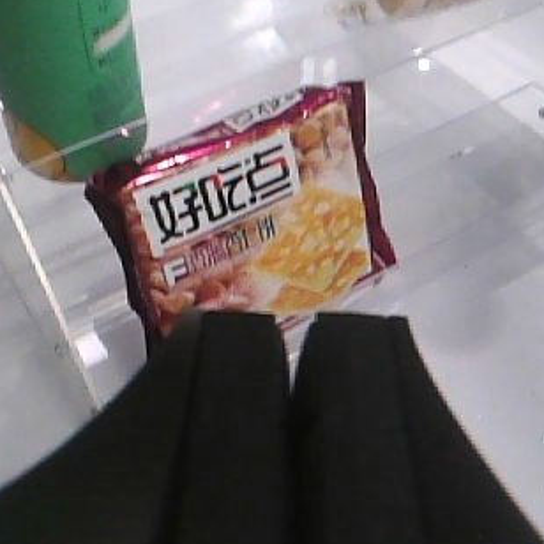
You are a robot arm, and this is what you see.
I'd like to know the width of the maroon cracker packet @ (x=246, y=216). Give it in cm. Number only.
13.4
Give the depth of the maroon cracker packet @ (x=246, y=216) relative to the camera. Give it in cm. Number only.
40.5
